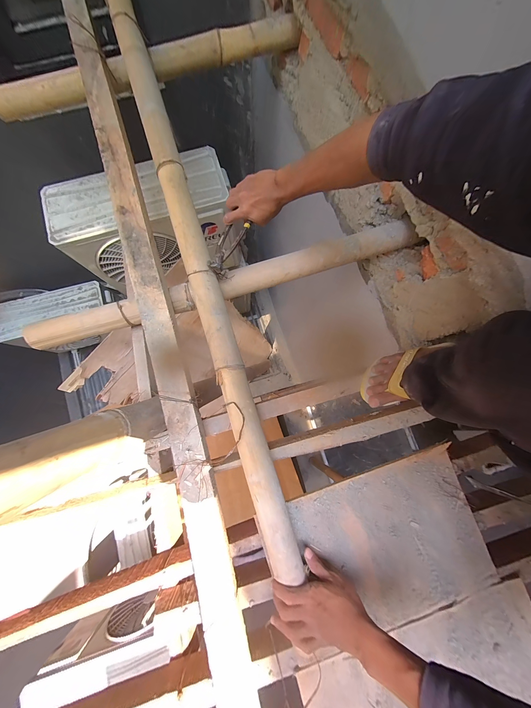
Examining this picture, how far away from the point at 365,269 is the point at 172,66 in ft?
2.392

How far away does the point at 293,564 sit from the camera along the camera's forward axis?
1.223ft

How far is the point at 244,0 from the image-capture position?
0.642 m

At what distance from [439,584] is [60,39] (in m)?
1.713

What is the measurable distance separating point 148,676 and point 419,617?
49.8cm

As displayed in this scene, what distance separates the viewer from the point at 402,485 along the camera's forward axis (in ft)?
1.432

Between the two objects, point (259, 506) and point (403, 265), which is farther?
point (403, 265)

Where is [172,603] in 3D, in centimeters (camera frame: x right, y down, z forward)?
(-17.2, 45.9, 42.1)

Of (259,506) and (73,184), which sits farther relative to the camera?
(73,184)

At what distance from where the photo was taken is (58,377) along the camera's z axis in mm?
1740

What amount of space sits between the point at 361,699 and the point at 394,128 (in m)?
0.805

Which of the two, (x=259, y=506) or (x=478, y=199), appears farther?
(x=259, y=506)

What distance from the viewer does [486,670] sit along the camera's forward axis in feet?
1.277

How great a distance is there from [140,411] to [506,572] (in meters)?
0.727

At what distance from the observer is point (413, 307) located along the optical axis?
546mm

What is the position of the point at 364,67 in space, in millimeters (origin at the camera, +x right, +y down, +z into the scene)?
(191, -553, 442)

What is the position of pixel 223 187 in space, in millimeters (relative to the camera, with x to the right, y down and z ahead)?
(-151, -594, 817)

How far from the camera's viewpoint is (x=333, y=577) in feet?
1.185

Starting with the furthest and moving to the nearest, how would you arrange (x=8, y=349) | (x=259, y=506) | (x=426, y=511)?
(x=8, y=349) > (x=426, y=511) > (x=259, y=506)

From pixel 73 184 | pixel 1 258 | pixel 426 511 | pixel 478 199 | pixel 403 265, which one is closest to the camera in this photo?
pixel 478 199

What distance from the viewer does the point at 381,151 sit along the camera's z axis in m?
0.248

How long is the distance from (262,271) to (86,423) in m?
0.419

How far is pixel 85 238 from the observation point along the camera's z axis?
789 millimetres
